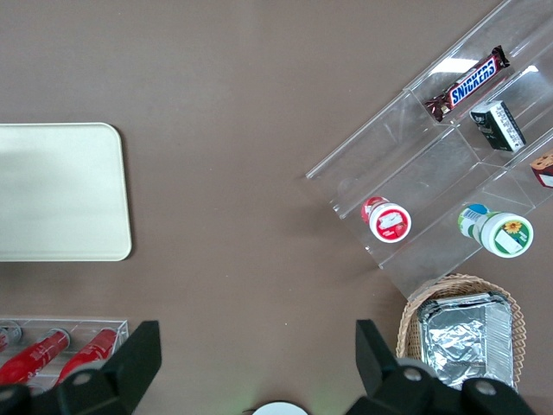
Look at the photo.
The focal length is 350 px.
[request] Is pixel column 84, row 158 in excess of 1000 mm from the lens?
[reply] no
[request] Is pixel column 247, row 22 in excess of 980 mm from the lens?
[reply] no
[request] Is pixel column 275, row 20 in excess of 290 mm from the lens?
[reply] yes
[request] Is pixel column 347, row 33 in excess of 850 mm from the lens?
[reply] no
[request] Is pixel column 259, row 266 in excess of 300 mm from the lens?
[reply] yes
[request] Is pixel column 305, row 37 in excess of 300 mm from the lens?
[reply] yes
